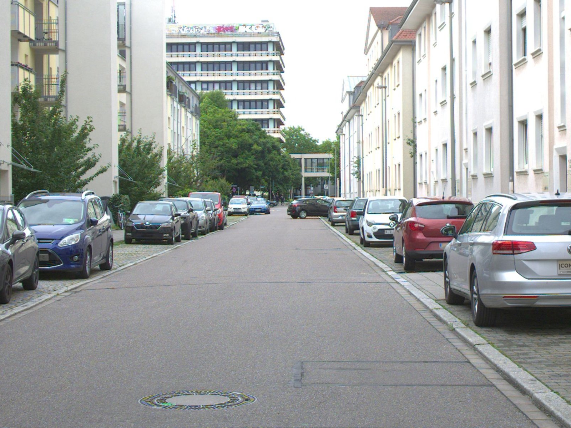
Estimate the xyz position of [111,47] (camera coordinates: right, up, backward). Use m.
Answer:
(-8.65, 8.20, -60.81)

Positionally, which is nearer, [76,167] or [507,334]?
[507,334]

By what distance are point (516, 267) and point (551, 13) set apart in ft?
68.7

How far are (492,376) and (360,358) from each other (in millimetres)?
1490

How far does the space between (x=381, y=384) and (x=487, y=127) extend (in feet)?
103

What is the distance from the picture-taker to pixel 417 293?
18.3 meters

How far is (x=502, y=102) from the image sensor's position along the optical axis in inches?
1449

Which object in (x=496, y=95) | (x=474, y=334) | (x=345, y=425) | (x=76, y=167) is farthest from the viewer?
(x=76, y=167)

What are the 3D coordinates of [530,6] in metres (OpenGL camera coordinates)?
(6.87, 5.78, -34.22)

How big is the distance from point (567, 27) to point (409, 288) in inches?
525

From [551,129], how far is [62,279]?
1538 cm

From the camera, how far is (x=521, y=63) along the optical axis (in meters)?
35.4

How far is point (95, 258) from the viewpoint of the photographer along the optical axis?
2332 cm

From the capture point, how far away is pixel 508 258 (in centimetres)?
1255

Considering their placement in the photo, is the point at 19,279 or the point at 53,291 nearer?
the point at 19,279

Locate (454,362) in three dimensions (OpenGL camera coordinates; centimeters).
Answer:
(149, -131, -1083)

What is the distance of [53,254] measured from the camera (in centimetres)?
2270

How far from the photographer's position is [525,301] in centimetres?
1246

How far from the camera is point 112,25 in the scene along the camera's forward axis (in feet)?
199

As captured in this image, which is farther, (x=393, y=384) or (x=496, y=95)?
(x=496, y=95)

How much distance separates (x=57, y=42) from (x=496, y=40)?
2891cm

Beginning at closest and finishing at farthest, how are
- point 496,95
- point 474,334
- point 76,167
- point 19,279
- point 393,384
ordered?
point 393,384
point 474,334
point 19,279
point 496,95
point 76,167

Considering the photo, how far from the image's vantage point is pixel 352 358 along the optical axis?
36.3ft
